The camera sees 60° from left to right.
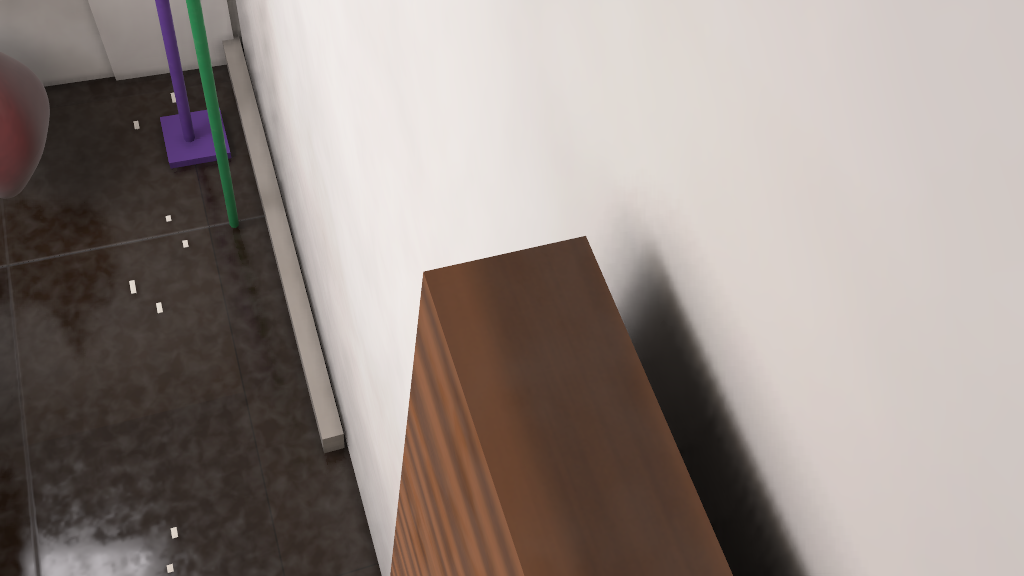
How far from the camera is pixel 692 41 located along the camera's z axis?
31.4 cm

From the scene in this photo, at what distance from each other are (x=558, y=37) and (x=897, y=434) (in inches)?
9.96

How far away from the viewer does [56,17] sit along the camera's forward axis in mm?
2860

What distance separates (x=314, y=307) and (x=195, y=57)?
45.20 inches

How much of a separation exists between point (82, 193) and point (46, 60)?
1.619 ft

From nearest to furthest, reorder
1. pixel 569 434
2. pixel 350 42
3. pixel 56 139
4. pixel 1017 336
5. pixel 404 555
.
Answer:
1. pixel 1017 336
2. pixel 569 434
3. pixel 404 555
4. pixel 350 42
5. pixel 56 139

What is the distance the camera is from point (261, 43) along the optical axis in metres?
2.32

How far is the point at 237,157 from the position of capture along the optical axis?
3055mm

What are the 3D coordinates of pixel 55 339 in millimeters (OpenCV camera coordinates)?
(-1359, 153, 2650)

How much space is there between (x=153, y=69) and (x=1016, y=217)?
3.35 metres

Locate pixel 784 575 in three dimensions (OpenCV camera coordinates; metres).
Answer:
(0.103, 0.108, 0.336)

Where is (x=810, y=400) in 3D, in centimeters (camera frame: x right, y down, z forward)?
(9.9, 3.7, 29.4)

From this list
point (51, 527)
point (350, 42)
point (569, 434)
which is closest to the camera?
point (569, 434)

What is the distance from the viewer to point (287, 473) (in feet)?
8.38

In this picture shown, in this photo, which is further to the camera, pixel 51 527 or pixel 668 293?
pixel 51 527

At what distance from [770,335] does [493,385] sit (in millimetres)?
101

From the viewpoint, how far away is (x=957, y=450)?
234 mm

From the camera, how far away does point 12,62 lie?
2.53m

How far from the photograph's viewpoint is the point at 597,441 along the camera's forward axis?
0.33 metres

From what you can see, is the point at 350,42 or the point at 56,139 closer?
the point at 350,42

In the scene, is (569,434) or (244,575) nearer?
(569,434)

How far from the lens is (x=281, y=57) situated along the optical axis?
6.108 feet

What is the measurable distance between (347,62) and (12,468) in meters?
1.99
